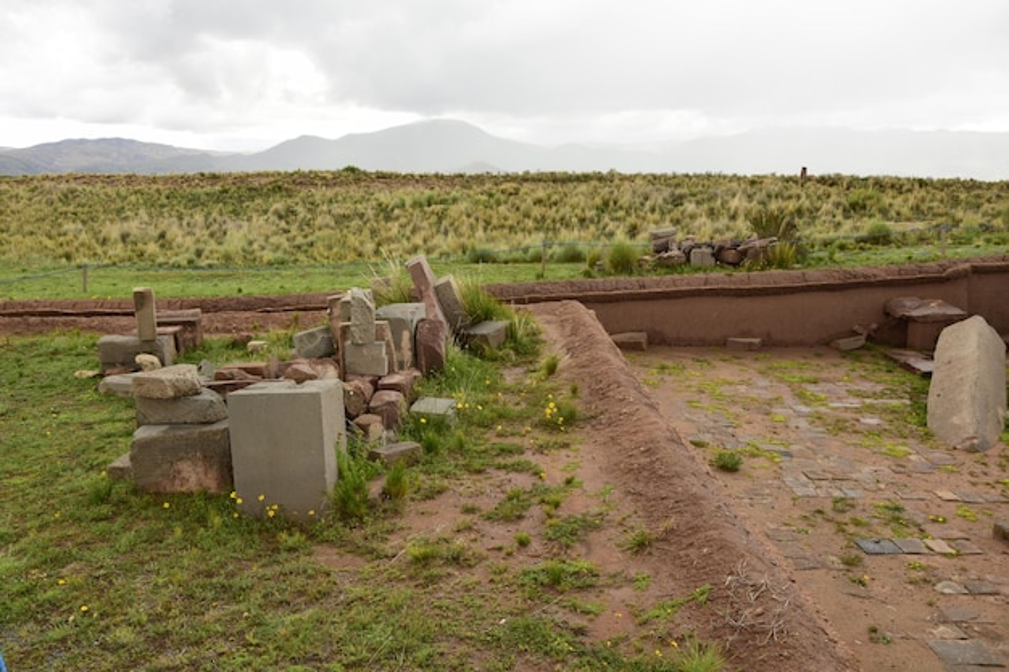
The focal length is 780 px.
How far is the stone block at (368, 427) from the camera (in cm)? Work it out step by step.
Edges: (361, 414), (382, 439)
True size ≈ 30.4 cm
Size in pixels = sqrt((382 - 361)^2 + (439 - 414)^2) = 33 px
Distance from the camera = focal length * true size / size in pixels = 780 * 30.4 / 33 = 718.5 cm
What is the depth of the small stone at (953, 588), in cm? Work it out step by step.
Edges: (935, 589), (967, 590)
True size ≈ 26.4 cm
Size in pixels = sqrt((967 - 935)^2 + (590 - 589)^2) = 32 px
Distance from the camera = focal length * true size / size in pixels = 780 * 26.4 / 32 = 643.5 cm
